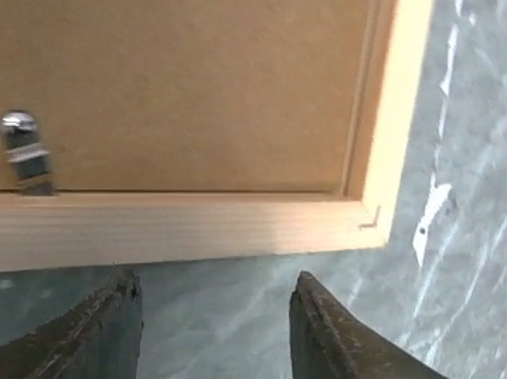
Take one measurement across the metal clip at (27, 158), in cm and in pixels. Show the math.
Real span ~ 1.9 cm
Edge pixels: (17, 110), (36, 195)
Span in the image = sqrt((36 - 17)**2 + (195 - 110)**2) = 87 px
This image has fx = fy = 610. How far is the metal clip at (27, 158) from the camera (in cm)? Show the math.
Depth = focal length * real span / span in the image = 610 * 1.9 / 87 = 13.3 cm
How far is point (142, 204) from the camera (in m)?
0.152
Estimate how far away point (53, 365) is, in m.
0.086
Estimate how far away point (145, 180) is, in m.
0.153
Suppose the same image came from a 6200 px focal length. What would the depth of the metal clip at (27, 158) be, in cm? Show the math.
Depth = focal length * real span / span in the image = 6200 * 1.9 / 87 = 135.4 cm
